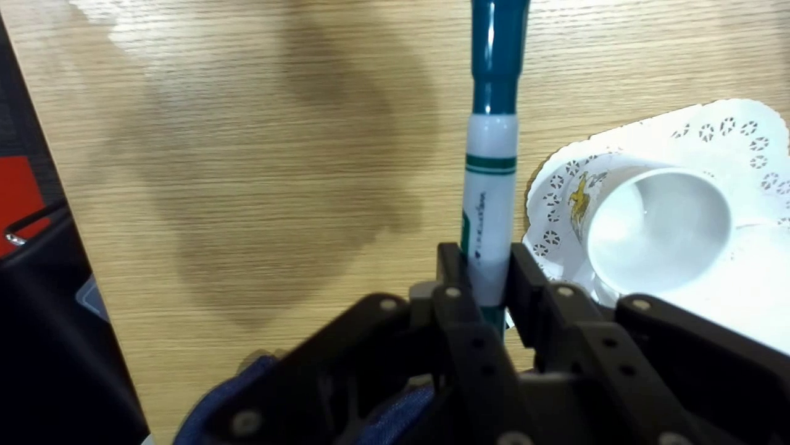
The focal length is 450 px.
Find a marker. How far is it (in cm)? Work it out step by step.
Position in the image: (492, 251)
Endpoints: (465, 165), (515, 167)
Size in pixels = sqrt((515 - 465)**2 + (167 - 165)**2) = 50 px
Physical size ~ 1.6 cm
Distance from the camera = focal length * physical size / size in pixels = 450 * 1.6 / 50 = 14.4 cm
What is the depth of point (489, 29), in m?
0.129
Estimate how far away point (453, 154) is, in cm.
38.4
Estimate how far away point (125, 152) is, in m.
0.390
